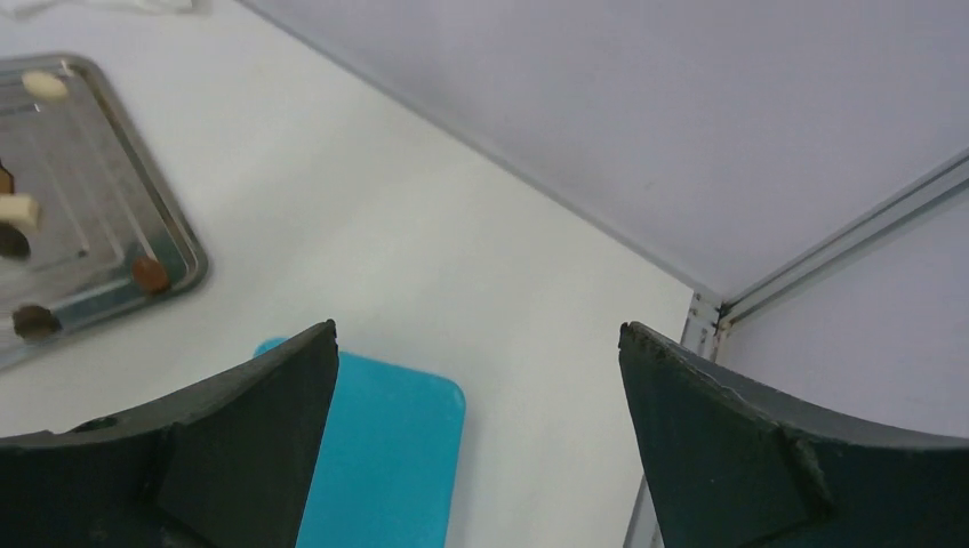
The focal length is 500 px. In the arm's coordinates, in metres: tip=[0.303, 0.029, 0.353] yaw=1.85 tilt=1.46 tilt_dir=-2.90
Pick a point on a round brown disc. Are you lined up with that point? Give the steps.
Round brown disc: at (150, 274)
Going straight down, the gripper lands at: (366, 488)
Offset right in the image ~ -0.217 m
Offset up in the image ~ 0.182 m
Image right, in the arm's axes = (cos(yaw), sin(yaw)) = (cos(1.85), sin(1.85)) = (-0.276, 0.961)
Image up, in the arm's axes = (-sin(yaw), cos(yaw)) = (-0.961, -0.276)
Move = offset right * image right + offset up * image up = -0.217 * (-0.276, 0.961) + 0.182 * (-0.961, -0.276) = (-0.115, -0.259) m
Goal = tip + move = (0.303, 0.029) + (-0.115, -0.259) = (0.188, -0.230) m
Distance to move = sqrt((-0.115)**2 + (-0.259)**2) = 0.283 m
Lined up (within 0.02 m)? 0.283 >= 0.02, so no
